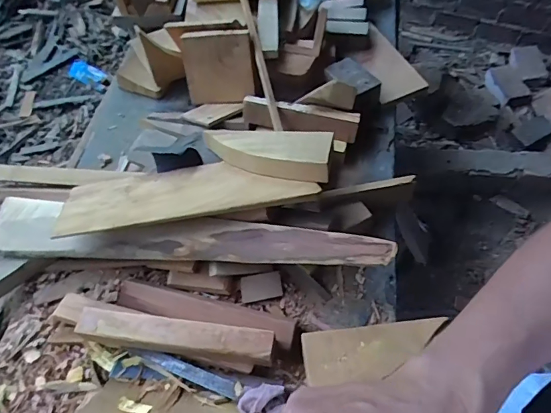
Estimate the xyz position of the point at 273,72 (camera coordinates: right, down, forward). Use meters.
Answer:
(-0.005, -0.275, 0.910)

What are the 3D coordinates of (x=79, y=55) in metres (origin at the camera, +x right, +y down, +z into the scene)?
(-0.831, -0.638, 1.876)

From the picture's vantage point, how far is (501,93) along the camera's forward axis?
178.5cm

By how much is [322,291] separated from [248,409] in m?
0.23

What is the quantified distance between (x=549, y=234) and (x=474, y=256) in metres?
1.21

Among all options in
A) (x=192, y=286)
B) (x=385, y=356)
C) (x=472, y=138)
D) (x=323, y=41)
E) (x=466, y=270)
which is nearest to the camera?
(x=385, y=356)

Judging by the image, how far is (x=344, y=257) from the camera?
65.3cm

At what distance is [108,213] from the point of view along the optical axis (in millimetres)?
693

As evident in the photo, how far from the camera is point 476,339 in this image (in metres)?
0.26

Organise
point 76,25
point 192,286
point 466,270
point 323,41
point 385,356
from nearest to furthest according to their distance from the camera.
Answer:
1. point 385,356
2. point 192,286
3. point 323,41
4. point 466,270
5. point 76,25

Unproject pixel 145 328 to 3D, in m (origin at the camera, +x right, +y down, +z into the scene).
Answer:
(-0.190, 0.178, 0.644)

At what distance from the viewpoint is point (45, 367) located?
0.69 m

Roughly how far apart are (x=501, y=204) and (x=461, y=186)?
161 mm

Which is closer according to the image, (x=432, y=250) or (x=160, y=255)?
(x=160, y=255)

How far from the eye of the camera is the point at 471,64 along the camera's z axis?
1900mm

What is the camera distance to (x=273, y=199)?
26.96 inches

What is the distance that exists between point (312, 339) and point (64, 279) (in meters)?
0.44

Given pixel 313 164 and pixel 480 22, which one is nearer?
pixel 313 164

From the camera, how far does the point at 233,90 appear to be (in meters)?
0.90

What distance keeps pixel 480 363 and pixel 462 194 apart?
1.40 m

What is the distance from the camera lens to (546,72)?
182.0 centimetres

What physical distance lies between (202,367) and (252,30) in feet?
2.11

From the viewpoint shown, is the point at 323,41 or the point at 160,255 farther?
the point at 323,41
